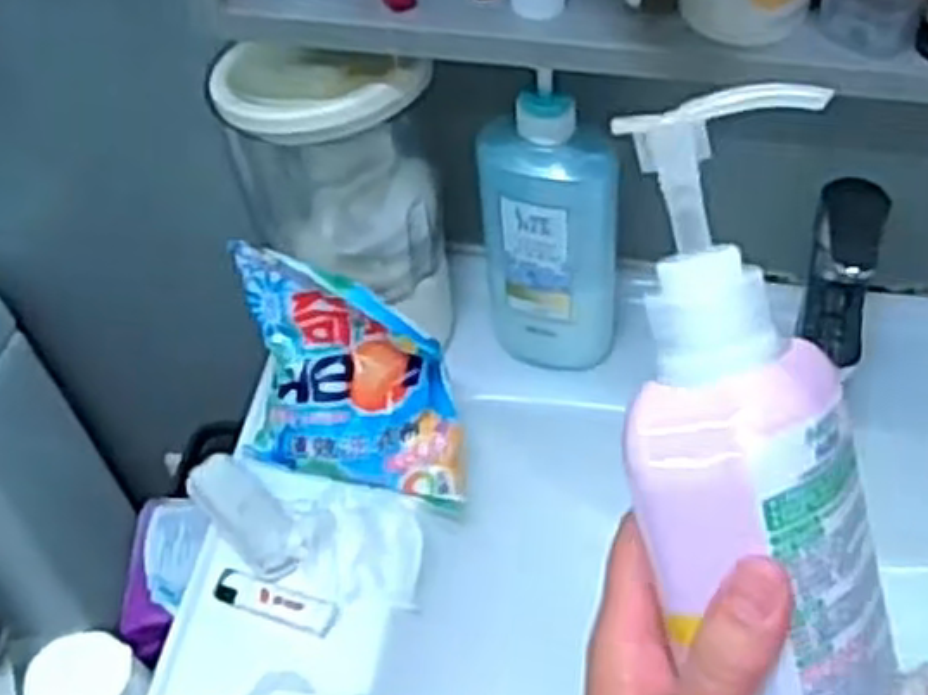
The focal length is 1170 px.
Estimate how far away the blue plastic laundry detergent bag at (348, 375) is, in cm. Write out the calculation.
Opposite edges: (234, 243), (459, 507)
Actual size ≈ 22.7 cm
Apparent size = sqrt((459 - 234)^2 + (507 - 243)^2) = 347 px
Depth = focal length * actual size / apparent size = 1170 * 22.7 / 347 = 76.5 cm
